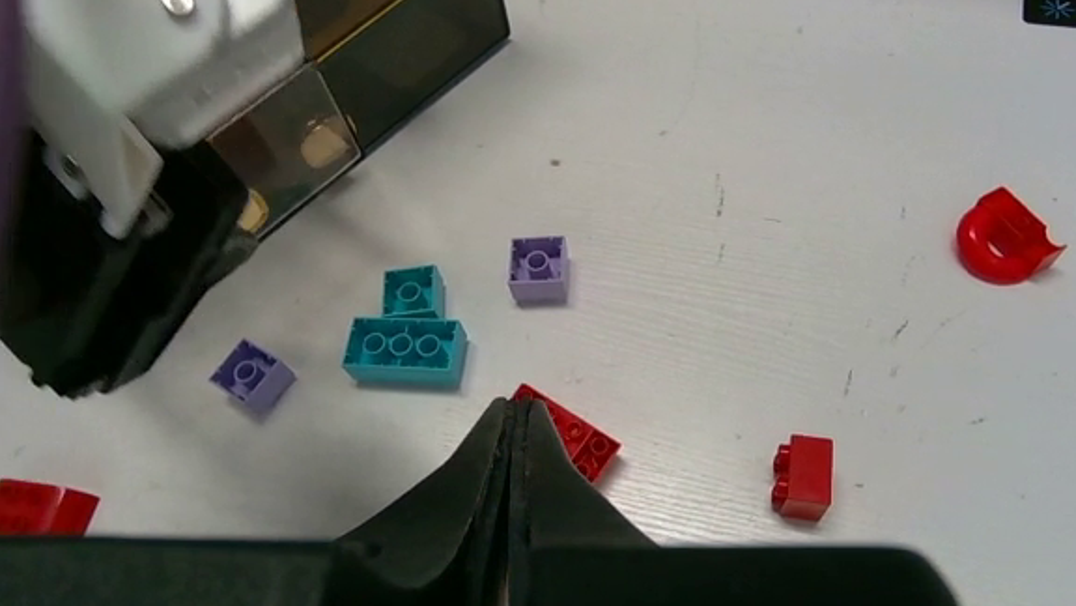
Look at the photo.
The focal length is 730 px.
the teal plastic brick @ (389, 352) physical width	3.6 cm
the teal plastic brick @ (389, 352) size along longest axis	7.0 cm
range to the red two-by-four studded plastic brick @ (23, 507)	40.0 cm
